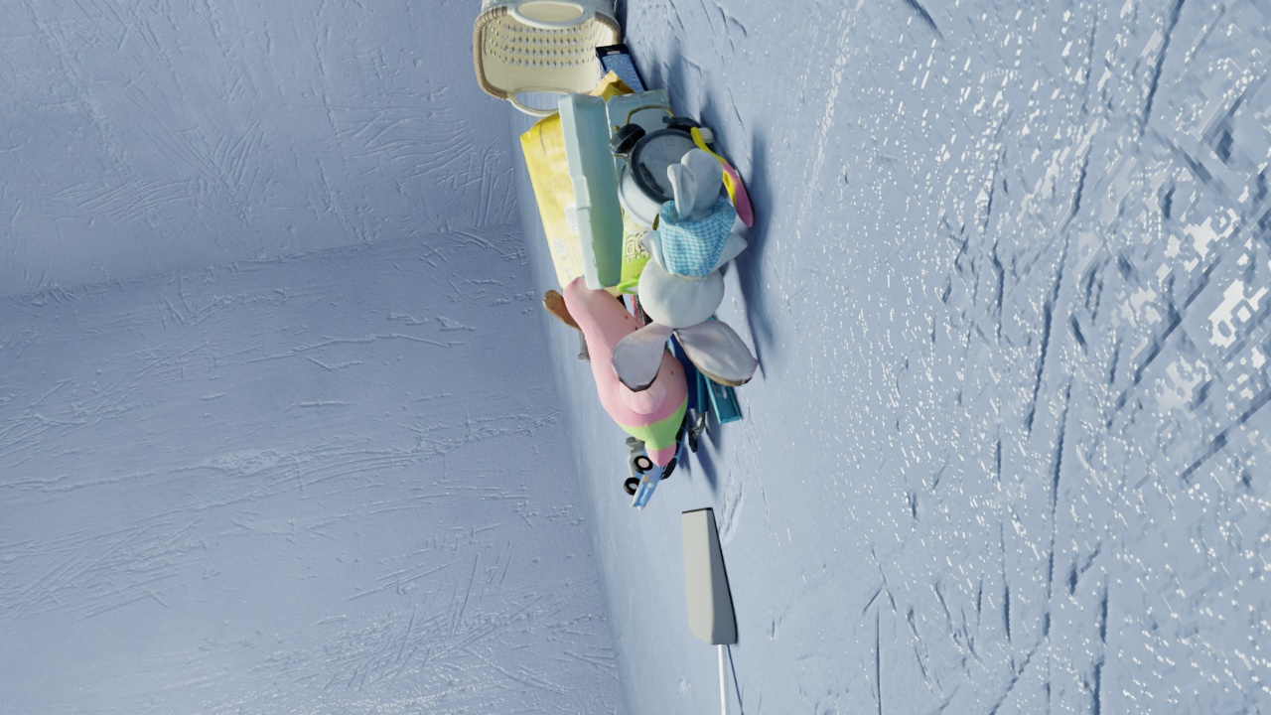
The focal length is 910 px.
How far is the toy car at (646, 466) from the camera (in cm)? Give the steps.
Opposite edges: (684, 420), (631, 506)
True size across the view ≈ 12.2 cm
Size in the image = √((684 - 631)² + (506 - 420)²) = 101 px
Distance = focal length · true size / size in the image = 910 · 12.2 / 101 = 109.9 cm
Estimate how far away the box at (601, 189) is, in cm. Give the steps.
Opposite edges: (578, 93), (609, 288)
True size across the view ≈ 20.4 cm
Size in the image = √((609 - 578)² + (288 - 93)²) = 197 px
Distance = focal length · true size / size in the image = 910 · 20.4 / 197 = 94.2 cm
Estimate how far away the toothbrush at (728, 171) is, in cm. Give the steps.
Opposite edges: (695, 127), (753, 225)
True size across the view ≈ 9.7 cm
Size in the image = √((753 - 695)² + (225 - 127)²) = 114 px
Distance = focal length · true size / size in the image = 910 · 9.7 / 114 = 77.4 cm
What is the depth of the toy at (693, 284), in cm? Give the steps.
Opposite edges: (696, 149), (707, 378)
True size across the view ≈ 19.6 cm
Size in the image = √((707 - 696)² + (378 - 149)²) = 229 px
Distance = focal length · true size / size in the image = 910 · 19.6 / 229 = 77.9 cm
